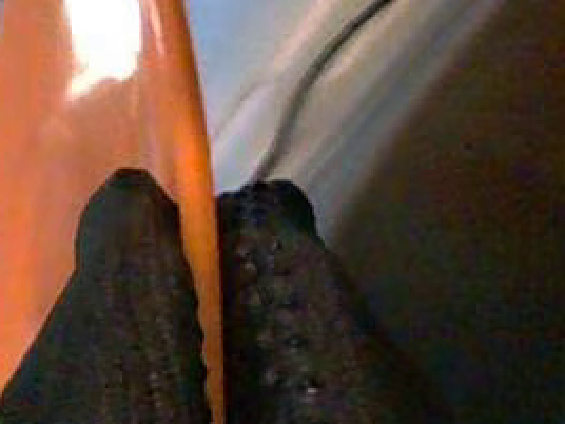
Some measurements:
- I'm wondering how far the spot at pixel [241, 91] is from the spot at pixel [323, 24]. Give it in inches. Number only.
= 2.6
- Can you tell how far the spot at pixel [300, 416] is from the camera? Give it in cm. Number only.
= 6.6
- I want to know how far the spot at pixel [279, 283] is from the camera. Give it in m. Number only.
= 0.076
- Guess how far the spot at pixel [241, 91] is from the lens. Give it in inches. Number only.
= 20.7
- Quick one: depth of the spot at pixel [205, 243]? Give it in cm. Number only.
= 8.2
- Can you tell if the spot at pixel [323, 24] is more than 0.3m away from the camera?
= yes
